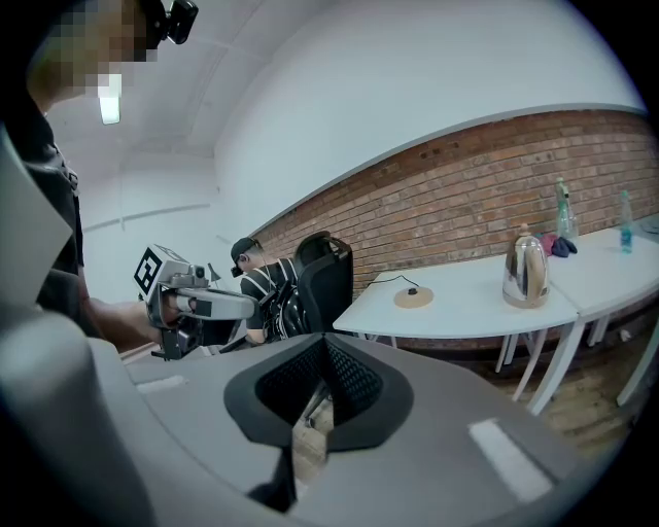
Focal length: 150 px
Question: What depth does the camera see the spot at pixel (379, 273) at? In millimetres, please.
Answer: The depth is 1068 mm.

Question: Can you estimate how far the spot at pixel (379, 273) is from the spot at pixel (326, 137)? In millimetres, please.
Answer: ~998 mm

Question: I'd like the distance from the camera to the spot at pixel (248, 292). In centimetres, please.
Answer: 71.7 cm from the camera.

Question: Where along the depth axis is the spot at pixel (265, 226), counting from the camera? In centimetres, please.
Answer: I'd say 166.1 cm.

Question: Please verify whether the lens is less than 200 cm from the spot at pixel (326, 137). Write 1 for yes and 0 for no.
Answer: 1

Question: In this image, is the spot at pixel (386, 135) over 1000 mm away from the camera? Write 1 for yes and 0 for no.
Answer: 0

